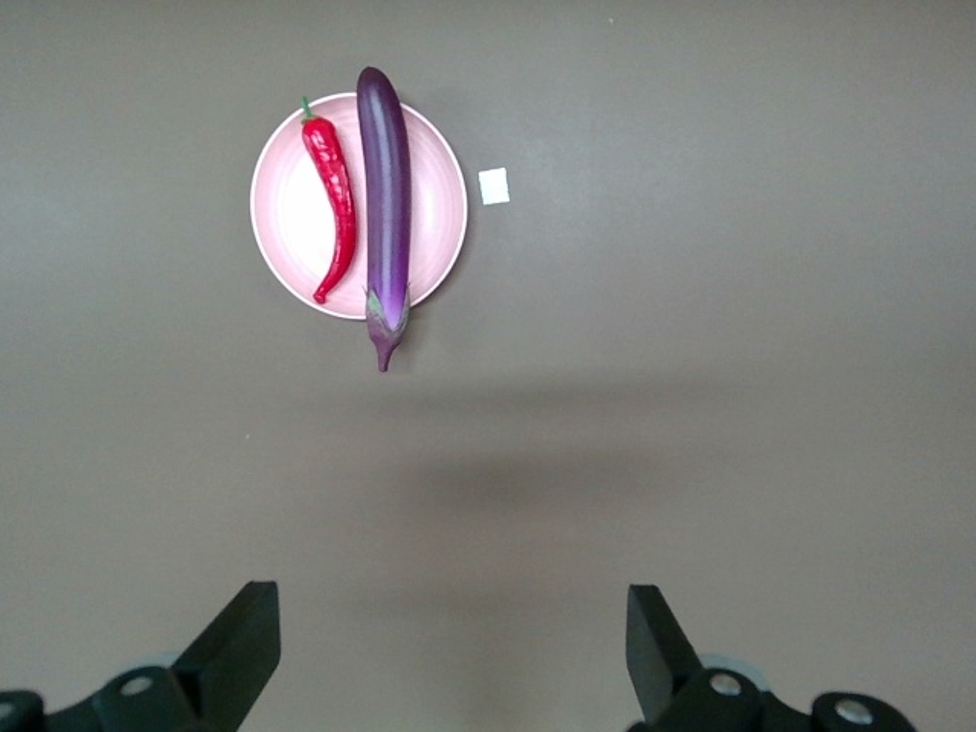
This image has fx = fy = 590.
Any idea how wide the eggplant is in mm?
about 36 mm
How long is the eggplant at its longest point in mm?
about 230 mm
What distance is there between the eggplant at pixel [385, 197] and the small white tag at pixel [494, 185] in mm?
about 109 mm
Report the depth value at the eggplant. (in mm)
about 490 mm
